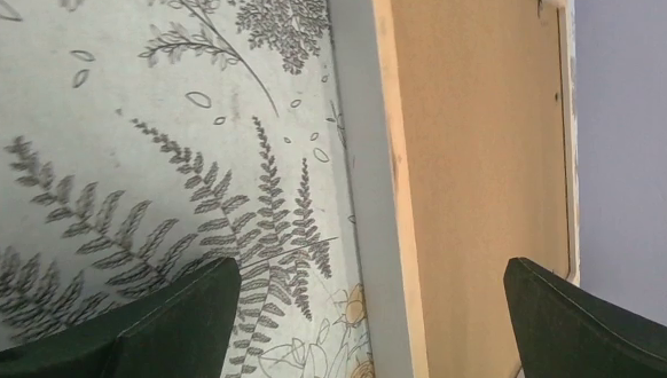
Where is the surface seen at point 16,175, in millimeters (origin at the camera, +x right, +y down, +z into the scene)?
(-66, -3, 110)

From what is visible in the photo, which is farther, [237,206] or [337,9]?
[337,9]

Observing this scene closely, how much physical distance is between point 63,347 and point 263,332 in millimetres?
92

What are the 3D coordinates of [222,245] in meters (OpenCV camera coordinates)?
(-0.033, 0.018, 0.155)

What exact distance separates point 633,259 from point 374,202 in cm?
68.5

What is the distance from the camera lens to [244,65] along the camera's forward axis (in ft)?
0.536

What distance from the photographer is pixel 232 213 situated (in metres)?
0.158

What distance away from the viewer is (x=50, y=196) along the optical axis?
0.115 m

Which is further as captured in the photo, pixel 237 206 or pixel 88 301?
pixel 237 206

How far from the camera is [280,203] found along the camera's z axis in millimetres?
176

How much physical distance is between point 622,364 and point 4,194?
0.402 feet

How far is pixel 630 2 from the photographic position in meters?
0.686

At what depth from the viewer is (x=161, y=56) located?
0.455 feet

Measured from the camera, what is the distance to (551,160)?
506 millimetres

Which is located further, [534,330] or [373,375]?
[373,375]

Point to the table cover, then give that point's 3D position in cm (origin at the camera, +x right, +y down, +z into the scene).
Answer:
(64, 93), at (-6.1, -2.2, 11.8)

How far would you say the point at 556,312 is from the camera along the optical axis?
0.102 m

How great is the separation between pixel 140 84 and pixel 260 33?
0.051 meters
